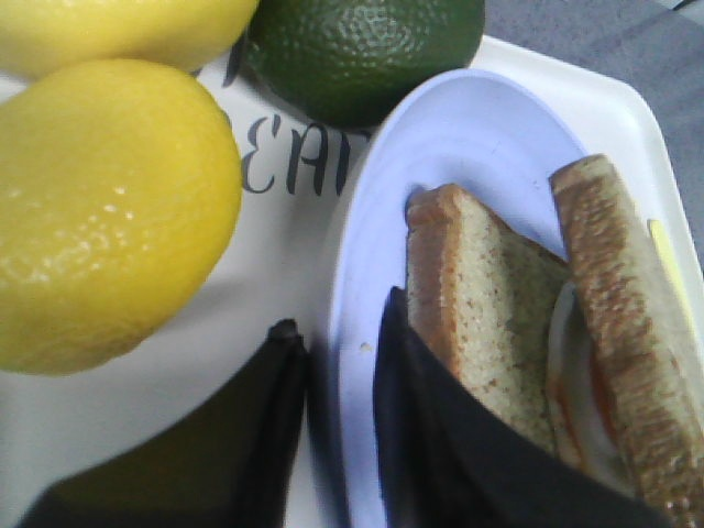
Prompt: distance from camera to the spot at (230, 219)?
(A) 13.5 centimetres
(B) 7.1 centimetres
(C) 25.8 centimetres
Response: A

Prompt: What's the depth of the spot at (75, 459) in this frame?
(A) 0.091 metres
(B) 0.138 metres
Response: B

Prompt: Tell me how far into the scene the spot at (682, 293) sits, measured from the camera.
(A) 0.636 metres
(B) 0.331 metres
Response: B

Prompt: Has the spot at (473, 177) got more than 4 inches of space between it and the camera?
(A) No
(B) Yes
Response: B

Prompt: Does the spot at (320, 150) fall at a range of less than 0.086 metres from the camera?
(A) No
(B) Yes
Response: A

